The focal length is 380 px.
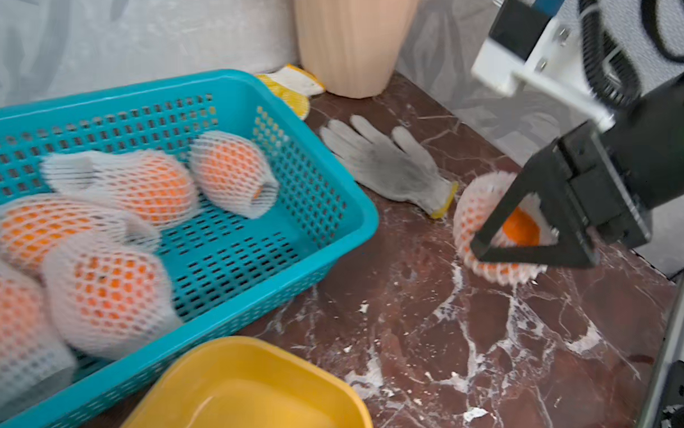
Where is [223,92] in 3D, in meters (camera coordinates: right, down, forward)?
(-0.127, -0.127, 0.474)

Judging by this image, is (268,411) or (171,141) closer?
(268,411)

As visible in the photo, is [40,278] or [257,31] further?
[257,31]

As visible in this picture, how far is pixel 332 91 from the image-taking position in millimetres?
663

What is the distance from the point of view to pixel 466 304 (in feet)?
1.447

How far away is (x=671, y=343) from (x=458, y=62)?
583mm

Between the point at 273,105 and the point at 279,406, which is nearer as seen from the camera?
the point at 279,406

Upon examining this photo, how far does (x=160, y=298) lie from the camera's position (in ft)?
1.109

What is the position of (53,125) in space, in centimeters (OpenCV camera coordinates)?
(-25.2, -7.1, 40.3)

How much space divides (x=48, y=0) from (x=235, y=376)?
0.430 m

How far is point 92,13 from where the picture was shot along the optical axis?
0.520 meters

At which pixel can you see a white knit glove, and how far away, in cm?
[391,165], 57.2 cm

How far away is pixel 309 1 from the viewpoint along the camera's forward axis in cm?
57.6

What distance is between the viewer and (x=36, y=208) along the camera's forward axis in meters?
0.374

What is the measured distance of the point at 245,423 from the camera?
0.334 meters

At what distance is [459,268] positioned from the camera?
476mm

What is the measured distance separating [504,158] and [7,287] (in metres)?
0.635

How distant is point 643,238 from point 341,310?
0.306m
